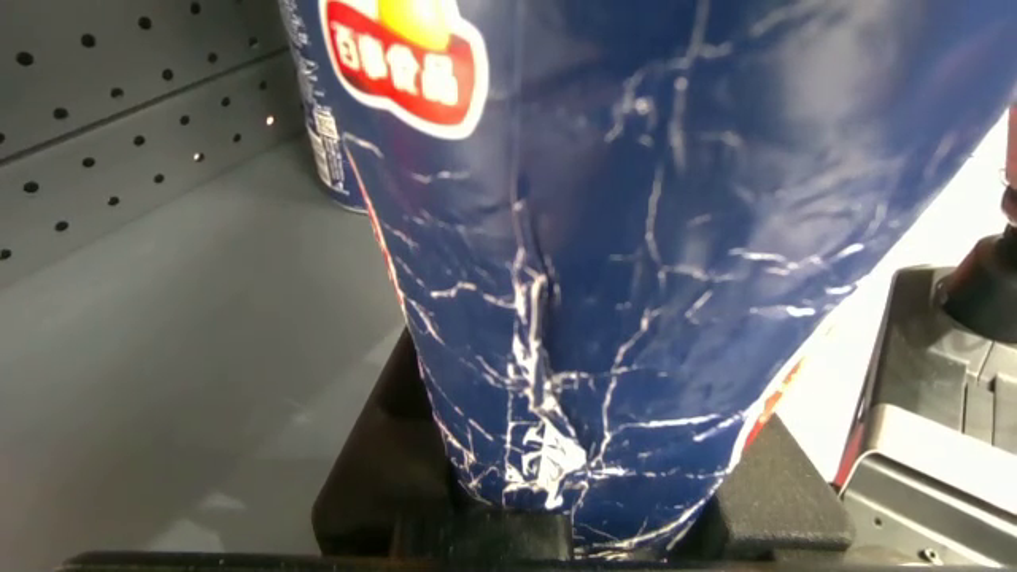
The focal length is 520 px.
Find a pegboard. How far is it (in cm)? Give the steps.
Pixel: (80, 188)
Edges: (117, 117), (161, 204)
Apparent span = sqrt((161 - 117)^2 + (204 - 117)^2) = 97 px
Real span: about 4.9 cm
Distance from the camera = focal length * real span / apparent span = 520 * 4.9 / 97 = 26.3 cm
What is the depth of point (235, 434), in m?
0.216
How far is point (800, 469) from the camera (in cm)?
7.5
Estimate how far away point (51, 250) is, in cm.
25.4
